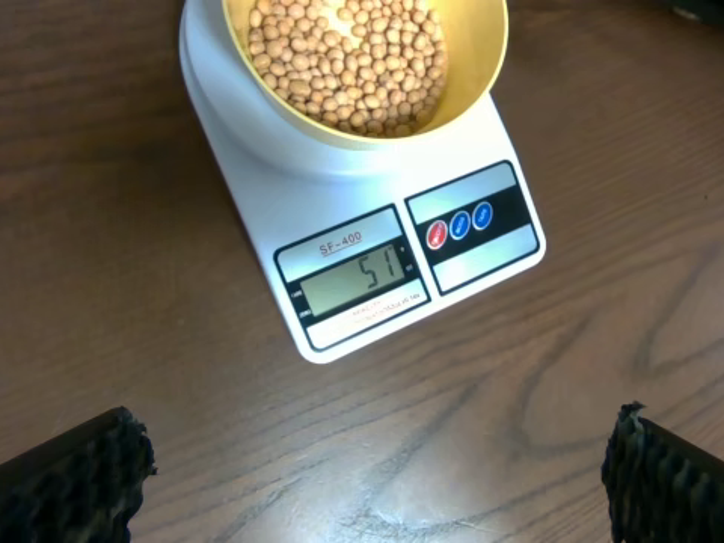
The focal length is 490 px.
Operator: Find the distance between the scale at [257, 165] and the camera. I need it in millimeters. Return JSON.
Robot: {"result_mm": 240}
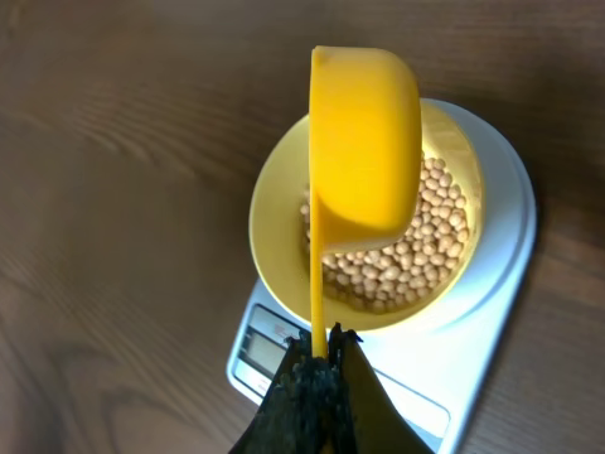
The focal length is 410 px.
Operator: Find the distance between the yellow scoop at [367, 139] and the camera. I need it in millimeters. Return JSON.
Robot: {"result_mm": 102}
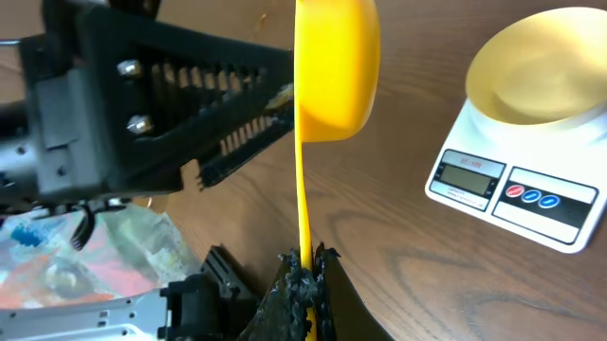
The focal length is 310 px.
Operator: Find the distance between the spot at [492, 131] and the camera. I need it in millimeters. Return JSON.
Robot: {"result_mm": 318}
